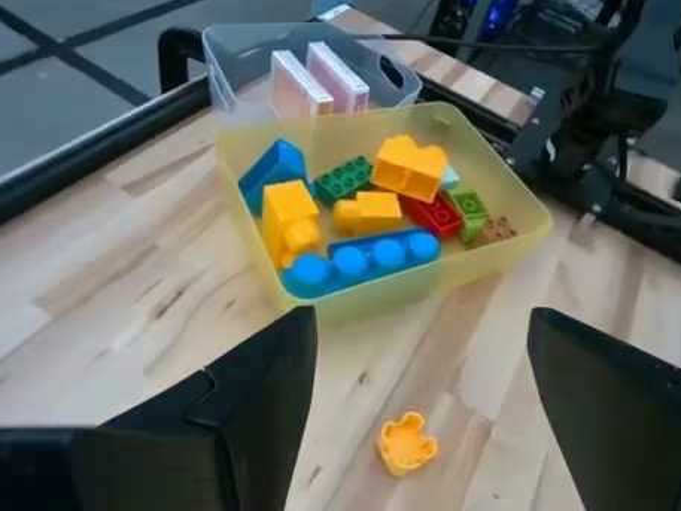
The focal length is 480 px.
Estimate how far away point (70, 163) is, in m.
0.413
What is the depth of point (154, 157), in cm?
46.1
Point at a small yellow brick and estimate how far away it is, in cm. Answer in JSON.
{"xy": [406, 443], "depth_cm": 33.1}
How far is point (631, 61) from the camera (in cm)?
43.7
